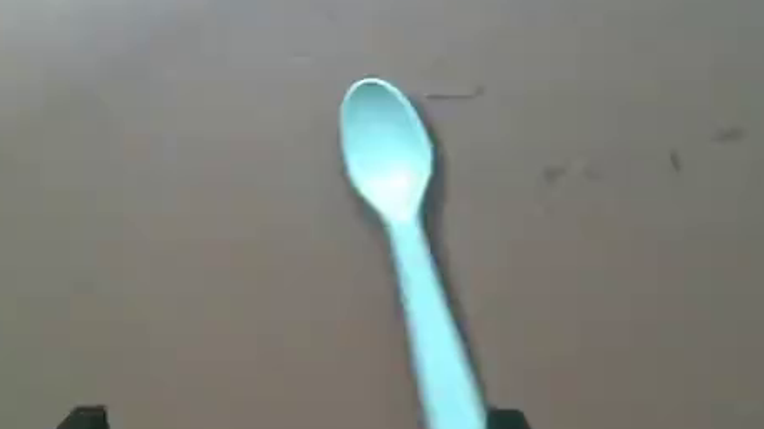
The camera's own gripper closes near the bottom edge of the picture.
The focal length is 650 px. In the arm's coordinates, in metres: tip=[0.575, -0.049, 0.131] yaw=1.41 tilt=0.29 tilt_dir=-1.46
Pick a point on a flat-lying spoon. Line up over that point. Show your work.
Flat-lying spoon: at (407, 256)
Going straight down, the gripper lands at: (402, 262)
Offset right in the image ≈ 0.002 m
Offset up in the image ≈ 0.003 m
Image right, in the arm's axes = (cos(yaw), sin(yaw)) = (cos(1.41), sin(1.41)) = (0.160, 0.987)
Image up, in the arm's axes = (-sin(yaw), cos(yaw)) = (-0.987, 0.160)
Move = offset right × image right + offset up × image up = 0.002 × (0.160, 0.987) + 0.003 × (-0.987, 0.160) = (-0.003, 0.002) m
Target = tip + move = (0.575, -0.049) + (-0.003, 0.002) = (0.572, -0.047) m
Distance to move = √((-0.003)² + 0.002²) = 0.004 m
Lined up before the move (within 0.02 m)? 0.004 < 0.02, so yes
